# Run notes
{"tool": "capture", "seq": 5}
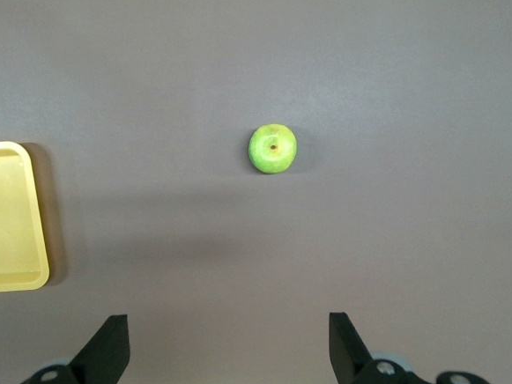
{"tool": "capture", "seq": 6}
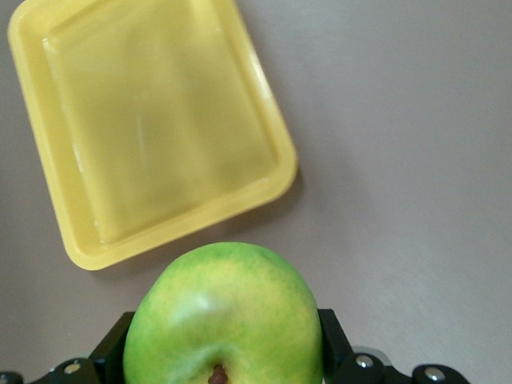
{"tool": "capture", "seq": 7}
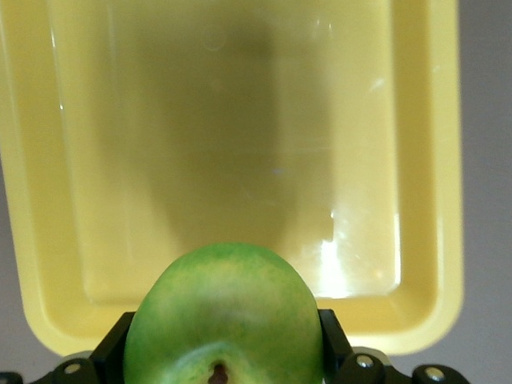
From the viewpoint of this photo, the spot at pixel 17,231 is 20.5 centimetres away.
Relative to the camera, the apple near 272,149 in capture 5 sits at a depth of 52.1 centimetres.
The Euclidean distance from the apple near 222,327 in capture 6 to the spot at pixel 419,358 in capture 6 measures 25.0 centimetres.
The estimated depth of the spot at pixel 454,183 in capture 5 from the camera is 58.9 centimetres.
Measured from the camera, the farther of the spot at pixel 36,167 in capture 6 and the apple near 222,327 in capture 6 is the spot at pixel 36,167 in capture 6.
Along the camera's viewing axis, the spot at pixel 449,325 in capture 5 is 63.1 centimetres out.
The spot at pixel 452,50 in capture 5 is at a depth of 55.6 centimetres.
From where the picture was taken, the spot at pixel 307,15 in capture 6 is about 33.7 centimetres away.
